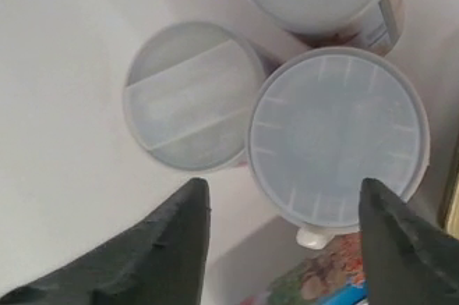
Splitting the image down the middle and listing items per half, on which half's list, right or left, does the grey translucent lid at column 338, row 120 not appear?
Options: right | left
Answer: left
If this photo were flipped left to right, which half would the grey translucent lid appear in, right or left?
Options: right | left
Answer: left
